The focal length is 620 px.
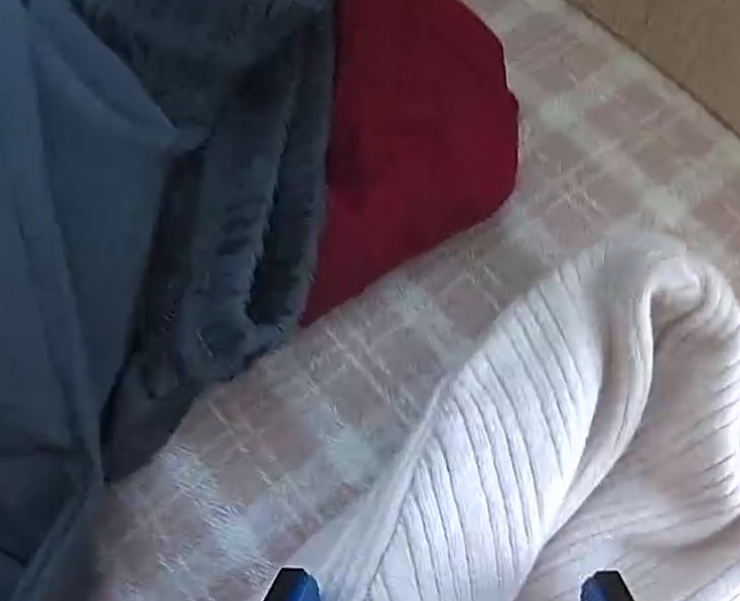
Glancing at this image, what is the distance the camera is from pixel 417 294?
21.9 centimetres

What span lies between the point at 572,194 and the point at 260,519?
16.4 cm

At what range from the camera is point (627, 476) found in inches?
5.76

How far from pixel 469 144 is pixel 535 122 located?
0.141 ft

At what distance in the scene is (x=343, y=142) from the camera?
21.4cm

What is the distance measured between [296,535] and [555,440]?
0.102 m

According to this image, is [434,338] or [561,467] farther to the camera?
[434,338]

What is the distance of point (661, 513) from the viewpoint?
0.142 metres

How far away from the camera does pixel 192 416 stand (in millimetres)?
215

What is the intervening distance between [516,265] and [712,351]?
0.286ft

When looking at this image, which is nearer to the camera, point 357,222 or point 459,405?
point 459,405

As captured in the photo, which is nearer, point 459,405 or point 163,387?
point 459,405

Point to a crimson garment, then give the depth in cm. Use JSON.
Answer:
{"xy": [416, 134], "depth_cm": 21.6}

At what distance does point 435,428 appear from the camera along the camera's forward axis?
13.2cm

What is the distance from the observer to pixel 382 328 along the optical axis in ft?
0.710

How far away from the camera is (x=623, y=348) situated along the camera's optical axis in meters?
0.137

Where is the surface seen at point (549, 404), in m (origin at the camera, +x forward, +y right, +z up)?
(0.132, 0.040, -0.023)

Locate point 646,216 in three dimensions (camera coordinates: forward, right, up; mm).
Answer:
(218, 103, 35)
